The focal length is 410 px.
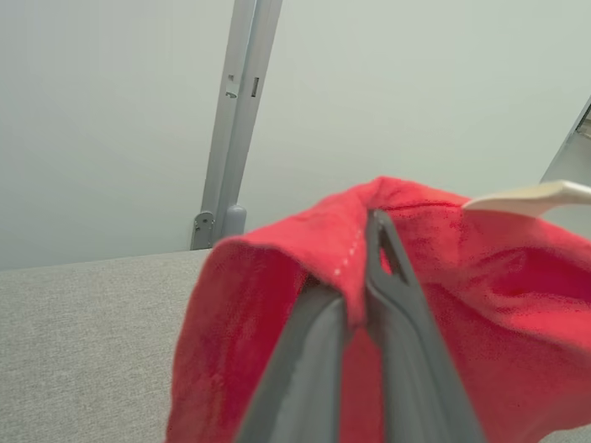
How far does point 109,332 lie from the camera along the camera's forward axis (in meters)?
0.359

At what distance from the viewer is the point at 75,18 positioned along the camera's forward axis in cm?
43.6

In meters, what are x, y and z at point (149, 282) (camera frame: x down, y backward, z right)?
(0.058, -0.414, -0.138)

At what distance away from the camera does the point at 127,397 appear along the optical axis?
0.318 m

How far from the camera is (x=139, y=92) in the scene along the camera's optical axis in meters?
0.500

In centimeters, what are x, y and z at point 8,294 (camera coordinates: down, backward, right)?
(6.0, -36.7, -23.6)

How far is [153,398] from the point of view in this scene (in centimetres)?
32.2

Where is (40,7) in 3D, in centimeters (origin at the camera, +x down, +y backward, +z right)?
(-21.2, -41.9, -25.2)

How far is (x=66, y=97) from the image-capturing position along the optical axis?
0.477 metres

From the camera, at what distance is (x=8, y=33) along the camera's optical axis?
42.4cm

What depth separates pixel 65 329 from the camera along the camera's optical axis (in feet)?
1.156

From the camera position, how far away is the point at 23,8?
0.415 meters
